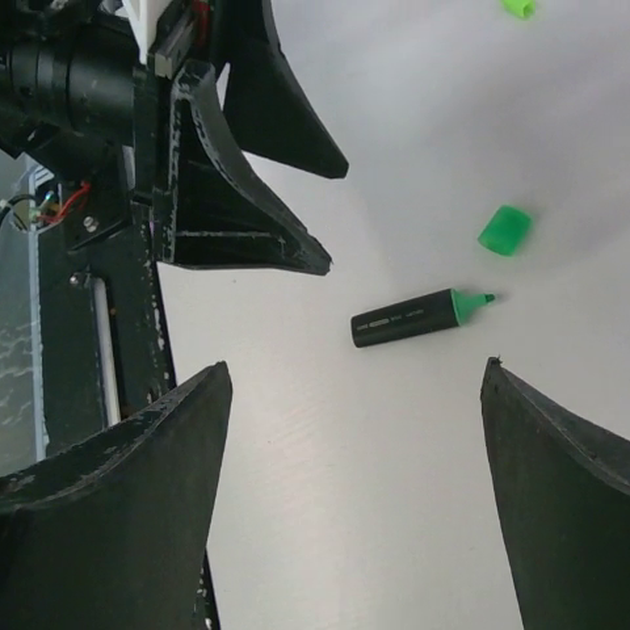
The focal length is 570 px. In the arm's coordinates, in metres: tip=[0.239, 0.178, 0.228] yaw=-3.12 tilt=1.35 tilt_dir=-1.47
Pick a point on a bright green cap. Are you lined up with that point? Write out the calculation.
Bright green cap: pixel (509, 223)
Spot straight below the gripper: (474, 492)
Error right in the picture ~ 0.041 m
Error up in the picture ~ 0.173 m
Picture right, in the arm's axes = (cos(yaw), sin(yaw)) = (cos(-3.12), sin(-3.12)) = (-1.000, -0.022)
Picture up, in the arm's axes = (-sin(yaw), cos(yaw)) = (0.022, -1.000)
Move = error right * picture right + error up * picture up = 0.041 * (-1.000, -0.022) + 0.173 * (0.022, -1.000) = (-0.037, -0.174) m
Goal = tip + move = (0.239, 0.178) + (-0.037, -0.174) = (0.202, 0.004) m
Length of the move = sqrt((-0.037)**2 + (-0.174)**2) = 0.178 m
Lined up (within 0.02 m)? 0.178 >= 0.02, so no
